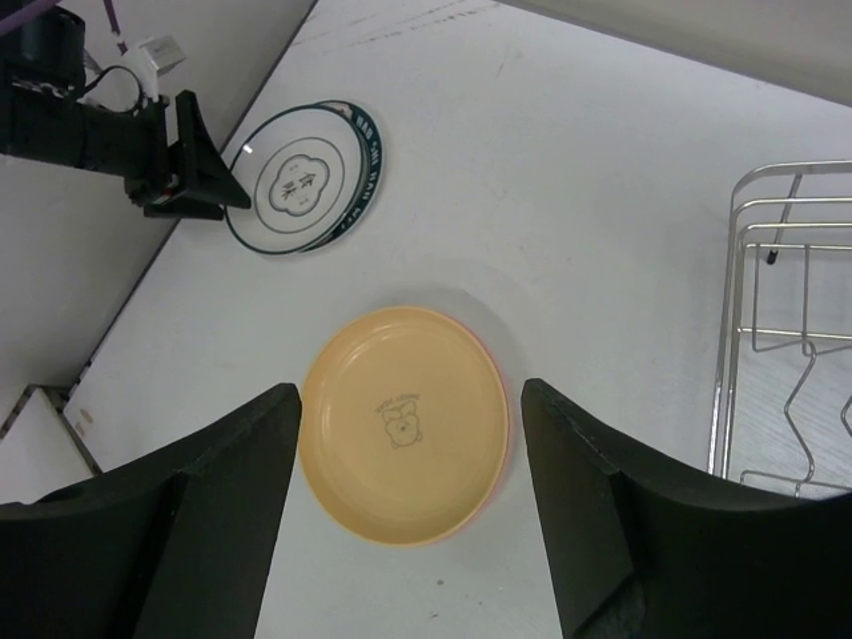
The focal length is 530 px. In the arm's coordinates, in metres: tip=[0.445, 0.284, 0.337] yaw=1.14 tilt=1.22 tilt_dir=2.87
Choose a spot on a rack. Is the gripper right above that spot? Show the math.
Rack: pixel (787, 334)
Spot straight below the gripper: (576, 454)
Offset right in the image ≈ 0.156 m
Offset up in the image ≈ 0.076 m
Image right, in the arm's axes = (cos(yaw), sin(yaw)) = (cos(1.14), sin(1.14)) = (0.418, 0.909)
Image up, in the arm's axes = (-sin(yaw), cos(yaw)) = (-0.909, 0.418)
Move = offset right · image right + offset up · image up = 0.156 · (0.418, 0.909) + 0.076 · (-0.909, 0.418) = (-0.004, 0.174) m
Goal = tip + move = (0.445, 0.284) + (-0.004, 0.174) = (0.441, 0.458) m
Length of the move = √((-0.004)² + 0.174²) = 0.174 m
Lined up (within 0.02 m)? 0.174 ≥ 0.02, so no
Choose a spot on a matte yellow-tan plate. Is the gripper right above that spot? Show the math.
Matte yellow-tan plate: pixel (406, 422)
Spot straight below the gripper: (576, 454)
Offset right in the image ≈ -0.138 m
Offset up in the image ≈ 0.030 m
Image right, in the arm's axes = (cos(yaw), sin(yaw)) = (cos(1.14), sin(1.14)) = (0.418, 0.909)
Image up, in the arm's axes = (-sin(yaw), cos(yaw)) = (-0.909, 0.418)
Move = offset right · image right + offset up · image up = -0.138 · (0.418, 0.909) + 0.030 · (-0.909, 0.418) = (-0.085, -0.113) m
Goal = tip + move = (0.445, 0.284) + (-0.085, -0.113) = (0.360, 0.171) m
Length of the move = √((-0.085)² + (-0.113)²) = 0.141 m
Lined up (within 0.02 m)? 0.141 ≥ 0.02, so no
